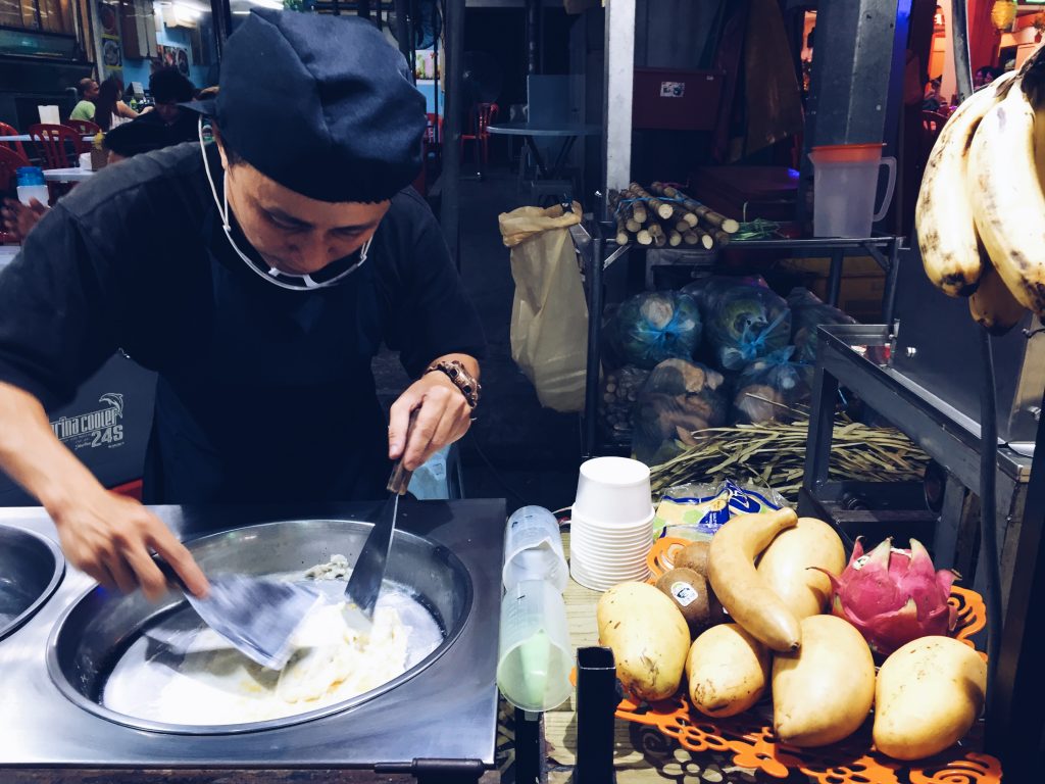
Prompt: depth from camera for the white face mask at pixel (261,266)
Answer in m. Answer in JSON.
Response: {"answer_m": 1.164}

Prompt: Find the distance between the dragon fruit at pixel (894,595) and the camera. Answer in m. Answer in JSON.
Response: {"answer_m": 0.953}

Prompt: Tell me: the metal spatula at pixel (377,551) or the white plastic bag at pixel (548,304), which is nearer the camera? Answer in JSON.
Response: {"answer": "metal spatula"}

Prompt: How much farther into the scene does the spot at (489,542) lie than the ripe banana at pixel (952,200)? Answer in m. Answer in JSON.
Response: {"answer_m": 0.281}

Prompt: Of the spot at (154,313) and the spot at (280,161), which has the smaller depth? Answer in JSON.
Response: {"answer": "spot at (280,161)"}

